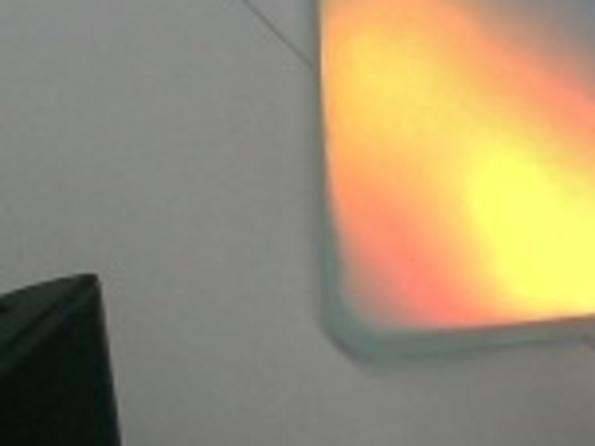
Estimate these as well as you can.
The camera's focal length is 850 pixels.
### Is the spot at pixel (162, 60) in front of the spot at pixel (514, 166), as seen from the camera? Write 1 for yes and 0 for no.
0

### Is the spot at pixel (475, 178) in front of the spot at pixel (9, 224), as seen from the camera? Write 1 for yes and 0 for no.
1

### Is the spot at pixel (326, 385) in front of the spot at pixel (166, 72), as seen from the camera? Write 1 for yes and 0 for no.
1

### So how far away from us is the spot at pixel (189, 393) in this picture?
Around 18.0cm.

### How far is it from the spot at pixel (9, 224) over to the spot at pixel (162, 60)?
Around 5.1cm.

